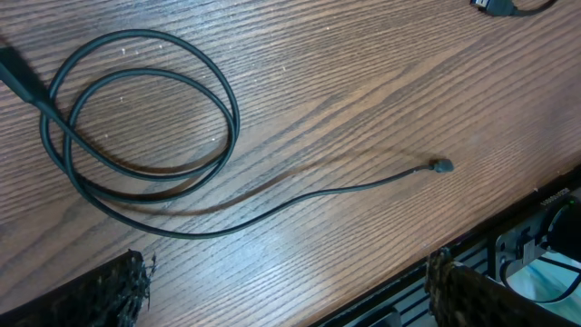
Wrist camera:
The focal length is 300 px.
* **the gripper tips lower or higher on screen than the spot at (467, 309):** higher
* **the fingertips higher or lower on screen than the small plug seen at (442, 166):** lower
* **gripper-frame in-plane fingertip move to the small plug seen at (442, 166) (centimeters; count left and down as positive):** (-14, 5)
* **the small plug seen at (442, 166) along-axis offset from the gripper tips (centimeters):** 18
